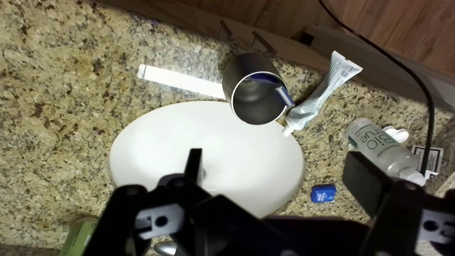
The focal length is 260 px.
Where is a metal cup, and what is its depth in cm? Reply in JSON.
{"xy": [255, 90], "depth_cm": 43.8}
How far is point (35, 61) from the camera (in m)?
0.406
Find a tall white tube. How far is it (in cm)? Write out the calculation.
Position in the image: (345, 68)
Edges: (286, 121), (348, 60)
Apparent span = √((348 - 286)² + (121 - 60)²) = 87 px
Real span ≈ 14.5 cm
Distance from the camera = focal length · real span / apparent span = 260 · 14.5 / 87 = 43.3 cm
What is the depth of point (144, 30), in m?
0.399
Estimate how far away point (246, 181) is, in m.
0.614
